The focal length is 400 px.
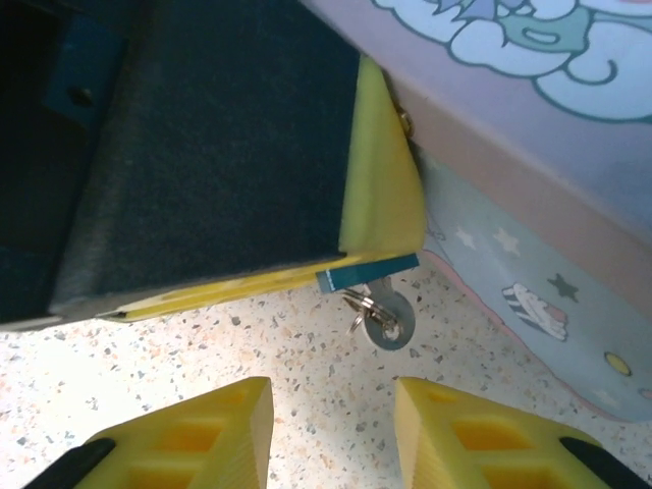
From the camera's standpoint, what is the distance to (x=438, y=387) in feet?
0.27

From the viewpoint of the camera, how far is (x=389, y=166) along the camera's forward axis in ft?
0.22

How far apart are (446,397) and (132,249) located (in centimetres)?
6.4

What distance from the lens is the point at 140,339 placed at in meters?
0.16

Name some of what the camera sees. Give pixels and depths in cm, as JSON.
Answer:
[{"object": "padlock", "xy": [367, 273], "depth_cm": 8.4}]

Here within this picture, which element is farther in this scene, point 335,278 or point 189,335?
point 189,335

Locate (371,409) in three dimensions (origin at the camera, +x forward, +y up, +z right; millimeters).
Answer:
(151, -61, 17)

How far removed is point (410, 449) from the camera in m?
0.08

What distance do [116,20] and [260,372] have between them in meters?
0.13

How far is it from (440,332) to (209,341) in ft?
0.30

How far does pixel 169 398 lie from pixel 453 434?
123 mm

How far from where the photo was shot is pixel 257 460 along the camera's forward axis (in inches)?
3.06

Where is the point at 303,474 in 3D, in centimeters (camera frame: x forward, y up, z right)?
(14.6, -8.3, -0.9)

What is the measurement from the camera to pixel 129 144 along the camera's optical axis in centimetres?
4.7

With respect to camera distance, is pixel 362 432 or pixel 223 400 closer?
pixel 223 400

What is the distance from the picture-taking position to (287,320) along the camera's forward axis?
0.519 feet

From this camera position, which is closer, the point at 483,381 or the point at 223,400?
the point at 223,400

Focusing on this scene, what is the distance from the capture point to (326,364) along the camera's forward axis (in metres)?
0.15
